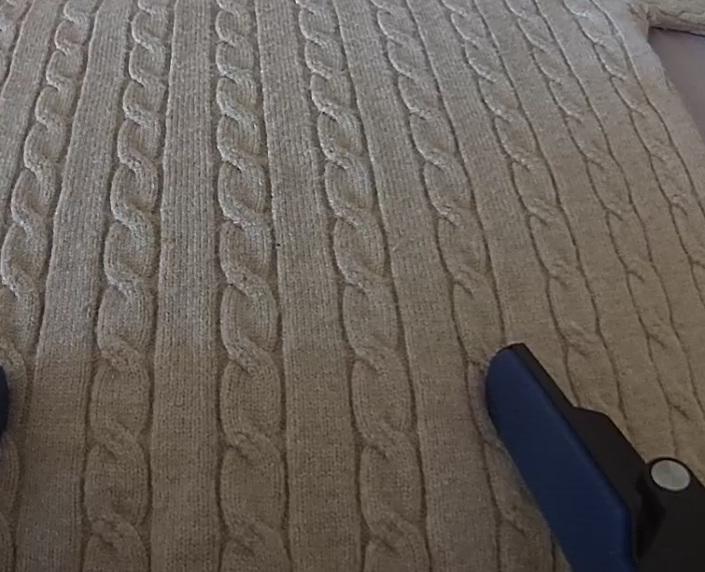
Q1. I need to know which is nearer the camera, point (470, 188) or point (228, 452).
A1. Point (228, 452)

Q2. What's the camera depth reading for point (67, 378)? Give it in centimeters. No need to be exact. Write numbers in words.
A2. Eleven centimetres

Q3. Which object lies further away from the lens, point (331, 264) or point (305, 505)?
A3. Point (331, 264)

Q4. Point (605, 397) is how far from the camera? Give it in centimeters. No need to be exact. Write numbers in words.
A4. Twelve centimetres

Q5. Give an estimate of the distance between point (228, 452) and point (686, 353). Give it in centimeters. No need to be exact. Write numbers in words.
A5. Eleven centimetres

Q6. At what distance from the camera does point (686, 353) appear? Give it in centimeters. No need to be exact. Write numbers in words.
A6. Thirteen centimetres

